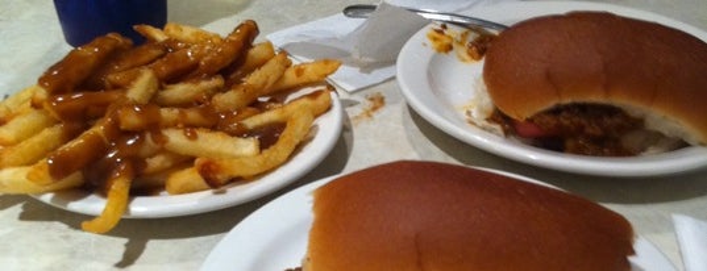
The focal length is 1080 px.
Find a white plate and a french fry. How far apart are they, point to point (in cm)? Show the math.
White plate: at (220, 196), depth ≈ 57.0 cm
French fry: at (261, 161), depth ≈ 57.7 cm
Offset across the image ≈ 2.8 cm
Depth offset = 57.7 − 57.0 = 0.7 cm
Total distance = √(offset across the image² + depth offset²) = √(2.8² + 0.7²) = 2.9 cm
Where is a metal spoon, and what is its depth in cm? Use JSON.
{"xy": [428, 15], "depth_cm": 78.9}
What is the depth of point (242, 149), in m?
0.582
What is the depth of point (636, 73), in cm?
62.6
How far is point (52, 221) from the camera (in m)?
0.595
